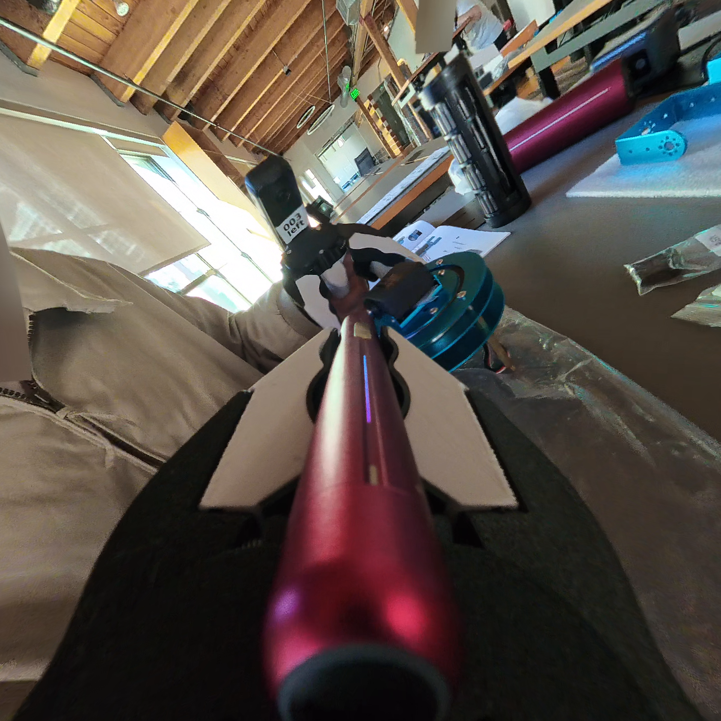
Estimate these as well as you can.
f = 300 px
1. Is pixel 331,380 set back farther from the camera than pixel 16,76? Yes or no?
no
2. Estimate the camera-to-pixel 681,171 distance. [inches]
9.5 inches
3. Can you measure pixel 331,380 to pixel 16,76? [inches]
168.2 inches
